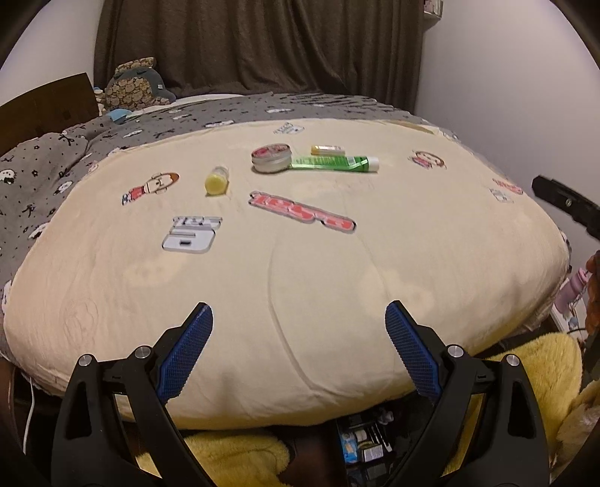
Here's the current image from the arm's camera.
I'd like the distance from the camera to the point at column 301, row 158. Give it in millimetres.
approximately 391 mm
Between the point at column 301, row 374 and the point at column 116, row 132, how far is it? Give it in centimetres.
approximately 114.2 cm
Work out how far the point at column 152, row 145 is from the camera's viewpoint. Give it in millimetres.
approximately 499 mm
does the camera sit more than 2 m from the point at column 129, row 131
no
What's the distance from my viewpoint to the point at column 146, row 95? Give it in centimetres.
approximately 106.4 cm
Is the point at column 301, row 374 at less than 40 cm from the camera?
yes
